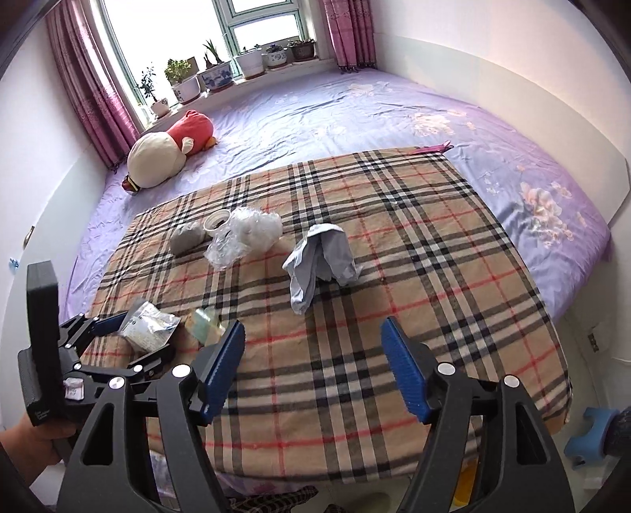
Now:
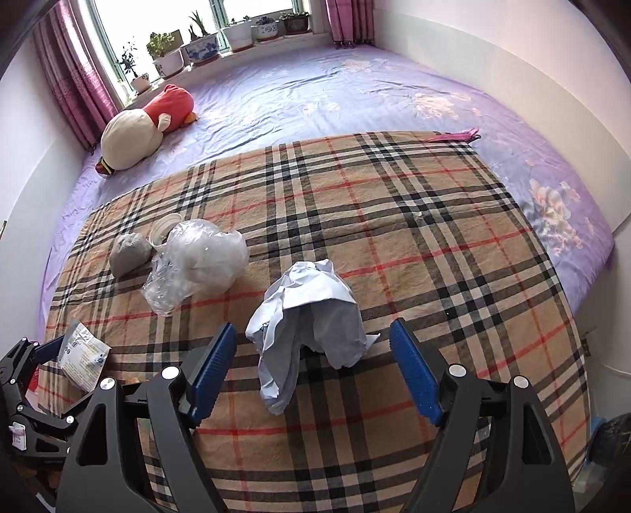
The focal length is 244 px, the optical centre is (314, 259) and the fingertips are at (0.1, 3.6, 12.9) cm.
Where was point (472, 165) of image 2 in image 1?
[442, 168]
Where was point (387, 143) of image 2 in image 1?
[377, 158]
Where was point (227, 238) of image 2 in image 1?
[270, 216]
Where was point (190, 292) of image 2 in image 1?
[241, 254]
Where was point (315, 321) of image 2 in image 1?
[323, 246]
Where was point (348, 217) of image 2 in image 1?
[347, 207]
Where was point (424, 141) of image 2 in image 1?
[406, 154]
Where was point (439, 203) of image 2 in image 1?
[410, 195]
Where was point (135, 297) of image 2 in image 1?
[192, 266]
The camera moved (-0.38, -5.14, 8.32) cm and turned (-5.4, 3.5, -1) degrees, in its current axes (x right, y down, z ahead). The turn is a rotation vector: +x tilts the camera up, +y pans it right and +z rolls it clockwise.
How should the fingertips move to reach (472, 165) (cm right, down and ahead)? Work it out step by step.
Match in image 1: (442, 168)
Lens distortion: too large to triangulate
Estimated depth ≈ 20.0 cm
Right of the camera ≈ 16.4 cm
Down from the camera ≈ -9.8 cm
From the fingertips = (right, down, depth) − fingertips = (16.4, -9.8, 20.0) − (0.1, 3.6, 12.9) = (16.3, -13.4, 7.1) cm
Is that point where the fingertips would close? no
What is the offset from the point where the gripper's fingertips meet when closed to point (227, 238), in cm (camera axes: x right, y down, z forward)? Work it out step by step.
Match in image 1: (270, 216)
Lens distortion: small
With the camera's turn undone = (270, 216) rotated by (5.4, -3.5, 1) degrees = (254, 190)
Parallax in y = 190 − 238 = -48 px
Pixels from centre = 190 − 259 = -69 px
Depth = (focal length × move down − pixels from centre × move ahead) ÷ parallax = (244 × (-5.14) − (-69) × 8.32) ÷ (-48) = (-1254.16 − (-574.08)) ÷ (-48) = -680.08 ÷ (-48) = 14.2 cm
Right of the camera ≈ -5.3 cm
Down from the camera ≈ -1.3 cm
From the fingertips = (right, down, depth) − fingertips = (-5.3, -1.3, 14.2) − (0.1, 3.6, 12.9) = (-5.4, -4.9, 1.3) cm
Is that point where the fingertips would close? no
